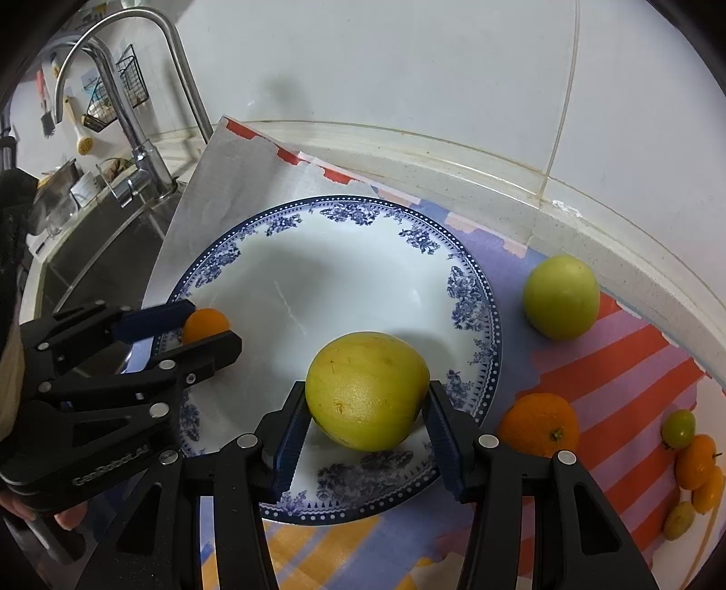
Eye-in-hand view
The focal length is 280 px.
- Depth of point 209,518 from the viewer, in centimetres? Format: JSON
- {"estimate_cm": 10.1}
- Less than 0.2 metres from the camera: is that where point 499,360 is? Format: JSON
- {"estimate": true}
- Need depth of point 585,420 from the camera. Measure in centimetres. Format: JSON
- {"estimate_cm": 11.2}
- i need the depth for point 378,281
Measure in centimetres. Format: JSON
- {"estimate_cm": 17.1}
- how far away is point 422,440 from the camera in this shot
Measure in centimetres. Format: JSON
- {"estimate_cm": 11.3}
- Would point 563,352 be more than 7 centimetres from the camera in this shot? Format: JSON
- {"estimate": true}
